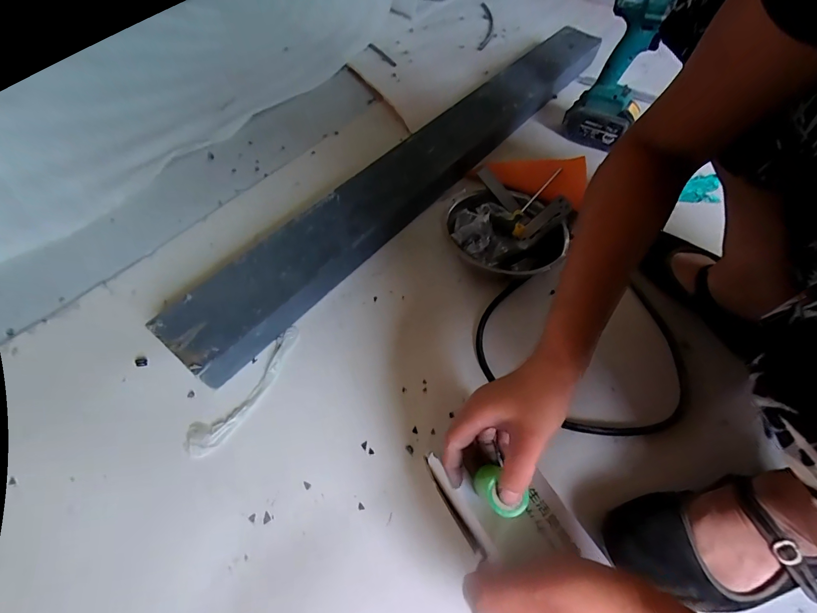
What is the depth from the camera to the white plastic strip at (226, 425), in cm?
45.5
